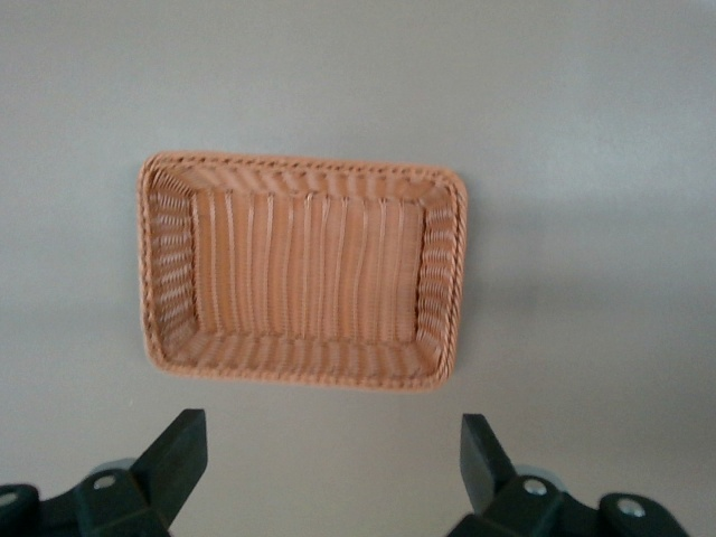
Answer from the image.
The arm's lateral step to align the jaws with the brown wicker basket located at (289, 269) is 77 mm to the left.
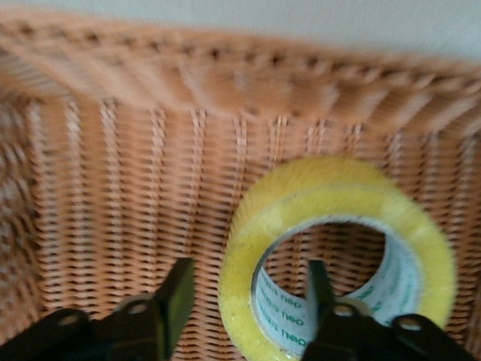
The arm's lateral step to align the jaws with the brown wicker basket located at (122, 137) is 74 mm to the left.
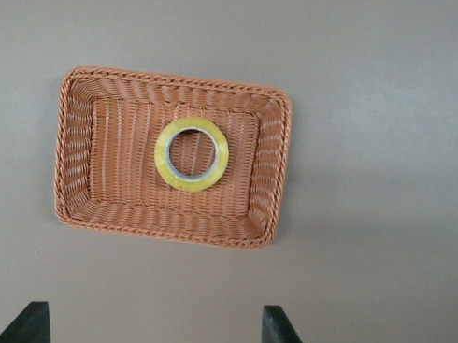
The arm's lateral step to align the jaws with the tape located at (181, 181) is 13 mm to the right.
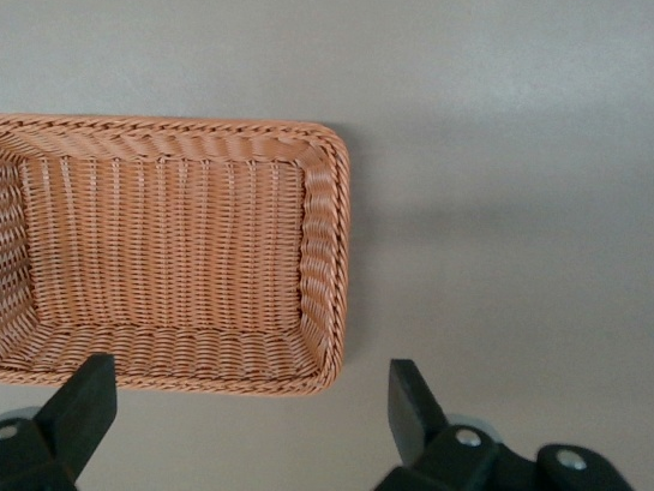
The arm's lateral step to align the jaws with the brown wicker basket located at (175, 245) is 95 mm to the left.
